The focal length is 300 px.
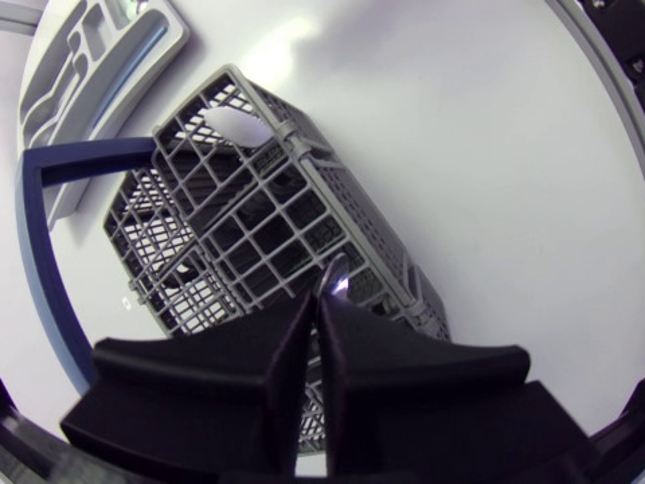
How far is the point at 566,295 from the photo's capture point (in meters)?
0.214

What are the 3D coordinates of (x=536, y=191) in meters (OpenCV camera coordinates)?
(0.179, -0.038, 0.206)

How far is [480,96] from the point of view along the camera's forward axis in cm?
20.2

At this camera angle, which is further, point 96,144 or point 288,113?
point 288,113

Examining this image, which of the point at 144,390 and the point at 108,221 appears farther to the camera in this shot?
the point at 108,221

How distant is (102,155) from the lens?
0.112 metres

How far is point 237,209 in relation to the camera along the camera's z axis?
0.148m

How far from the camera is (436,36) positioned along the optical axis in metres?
0.199

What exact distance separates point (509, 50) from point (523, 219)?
146mm

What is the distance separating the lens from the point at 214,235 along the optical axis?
5.93 inches

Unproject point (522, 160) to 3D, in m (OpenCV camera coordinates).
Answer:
(0.164, -0.063, 0.204)

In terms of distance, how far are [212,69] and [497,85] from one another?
10.46 inches

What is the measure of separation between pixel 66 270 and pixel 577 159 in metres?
0.725

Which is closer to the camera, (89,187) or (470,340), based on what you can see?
(470,340)

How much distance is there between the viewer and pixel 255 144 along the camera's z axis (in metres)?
0.125

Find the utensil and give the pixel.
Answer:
[335, 277]

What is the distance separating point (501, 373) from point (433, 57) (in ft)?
0.810

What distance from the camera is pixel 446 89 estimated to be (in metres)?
0.208
